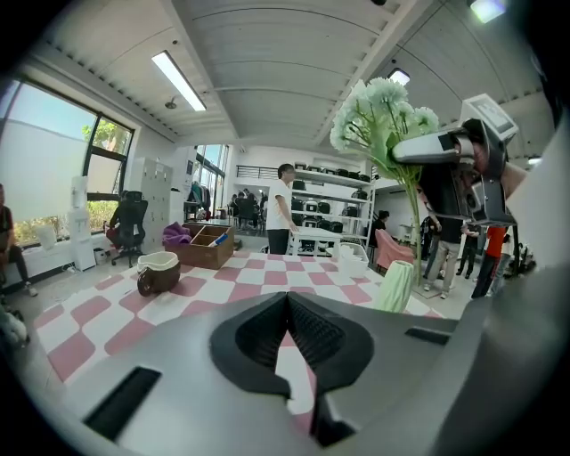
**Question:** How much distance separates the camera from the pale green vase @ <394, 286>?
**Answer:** The depth is 0.5 ft.

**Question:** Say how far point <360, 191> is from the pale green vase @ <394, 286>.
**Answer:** 10.7 ft

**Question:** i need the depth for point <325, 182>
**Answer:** I'd estimate 10.3 ft.

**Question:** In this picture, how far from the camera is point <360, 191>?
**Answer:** It's about 9.4 ft away.

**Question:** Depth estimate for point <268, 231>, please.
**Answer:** It's roughly 5.4 ft from the lens.

